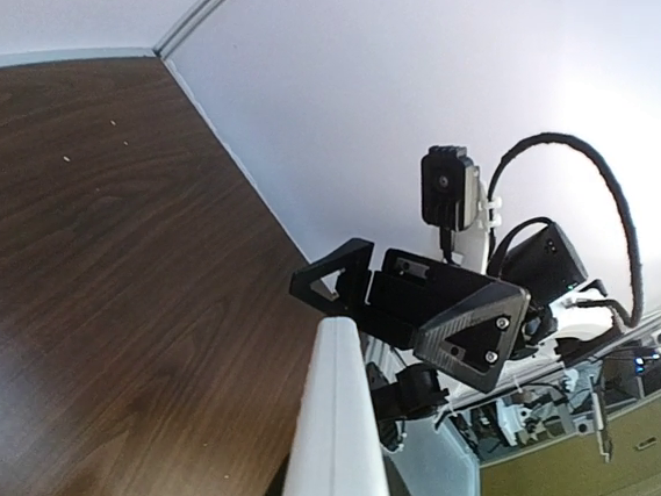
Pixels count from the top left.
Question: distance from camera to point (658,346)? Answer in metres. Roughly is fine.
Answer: Depth: 0.62 m.

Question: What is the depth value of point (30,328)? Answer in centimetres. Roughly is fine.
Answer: That's 27 cm.

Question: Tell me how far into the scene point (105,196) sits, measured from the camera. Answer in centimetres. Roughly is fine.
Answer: It's about 41 cm away.

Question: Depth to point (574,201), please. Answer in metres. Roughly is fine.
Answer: 0.62 m, roughly.

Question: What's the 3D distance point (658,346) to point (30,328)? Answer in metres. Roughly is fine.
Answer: ~1.05 m

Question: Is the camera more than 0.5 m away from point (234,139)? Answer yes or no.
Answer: yes

